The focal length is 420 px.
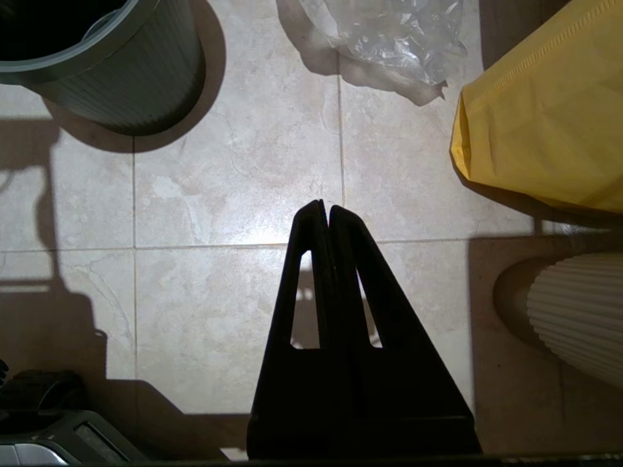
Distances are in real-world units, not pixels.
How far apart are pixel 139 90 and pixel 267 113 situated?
20.3cm

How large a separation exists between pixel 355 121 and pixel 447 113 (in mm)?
134

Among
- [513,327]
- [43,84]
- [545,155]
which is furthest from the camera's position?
[513,327]

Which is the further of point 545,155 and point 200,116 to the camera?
point 200,116

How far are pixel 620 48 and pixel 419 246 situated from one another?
337 mm

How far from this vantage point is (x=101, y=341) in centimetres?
59.3

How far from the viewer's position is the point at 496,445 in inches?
24.17

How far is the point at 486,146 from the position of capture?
0.532 m

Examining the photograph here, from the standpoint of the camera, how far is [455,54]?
20.38 inches

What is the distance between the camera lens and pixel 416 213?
0.614m

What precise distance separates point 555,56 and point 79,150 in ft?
1.996

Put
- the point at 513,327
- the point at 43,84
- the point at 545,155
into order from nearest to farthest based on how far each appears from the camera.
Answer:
the point at 43,84, the point at 545,155, the point at 513,327

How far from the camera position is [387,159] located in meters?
0.613

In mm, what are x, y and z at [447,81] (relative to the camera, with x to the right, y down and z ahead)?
(196, -220, 612)

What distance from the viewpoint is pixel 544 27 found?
0.424 m

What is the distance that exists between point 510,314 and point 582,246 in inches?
6.44

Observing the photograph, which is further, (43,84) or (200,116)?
(200,116)

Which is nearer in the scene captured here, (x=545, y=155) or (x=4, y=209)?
(x=545, y=155)

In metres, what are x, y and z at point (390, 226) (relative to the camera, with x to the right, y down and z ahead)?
(0.114, -0.011, 0.613)

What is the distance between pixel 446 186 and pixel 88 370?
582 millimetres

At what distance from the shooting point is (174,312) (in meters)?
0.599

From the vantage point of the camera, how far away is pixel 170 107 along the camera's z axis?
54.5 centimetres

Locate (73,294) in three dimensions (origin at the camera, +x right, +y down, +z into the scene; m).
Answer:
(-0.346, 0.088, 0.595)
